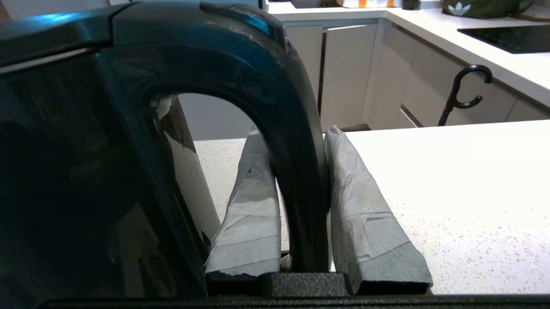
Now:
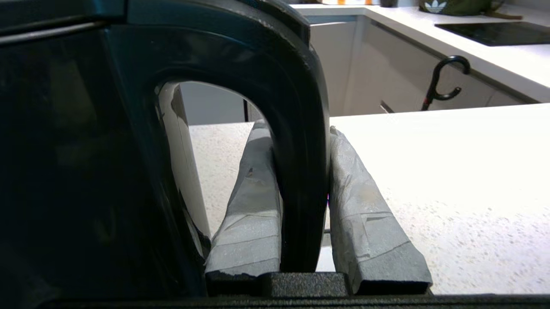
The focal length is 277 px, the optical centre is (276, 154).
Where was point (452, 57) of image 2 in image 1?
[473, 67]
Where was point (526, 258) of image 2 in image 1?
[529, 274]
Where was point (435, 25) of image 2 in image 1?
[458, 29]
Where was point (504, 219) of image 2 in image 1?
[511, 236]
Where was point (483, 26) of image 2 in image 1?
[510, 30]
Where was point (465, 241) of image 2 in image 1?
[472, 257]
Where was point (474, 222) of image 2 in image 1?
[482, 238]
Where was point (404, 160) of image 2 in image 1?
[419, 177]
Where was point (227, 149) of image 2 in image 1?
hidden
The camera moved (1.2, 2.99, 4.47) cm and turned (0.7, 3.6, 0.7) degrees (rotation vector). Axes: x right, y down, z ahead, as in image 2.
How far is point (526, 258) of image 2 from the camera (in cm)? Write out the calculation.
Match in image 1: (529, 274)
Lens distortion: small
With the camera's turn undone = (529, 274) rotated by (-0.7, -3.6, -0.7) degrees = (501, 269)
Parallax in x = 501 - 526 = -25 px
Pixels from centre = 501 - 276 = 225 px
Depth = (focal length · move right - pixels from centre · move ahead) / parallax = (277 · 1.2 - 225 · 4.47) / (-25) = (332.4 - 1005.75) / (-25) = -673.35 / (-25) = 26.9 cm
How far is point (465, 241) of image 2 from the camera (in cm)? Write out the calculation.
Match in image 1: (472, 257)
Lens distortion: small
With the camera's turn undone = (472, 257) rotated by (-0.7, -3.6, -0.7) degrees = (449, 254)
Parallax in x = 449 - 465 = -16 px
Pixels from centre = 449 - 276 = 173 px
Depth = (focal length · move right - pixels from centre · move ahead) / parallax = (277 · 1.2 - 173 · 4.47) / (-16) = (332.4 - 773.31) / (-16) = -440.91 / (-16) = 27.6 cm
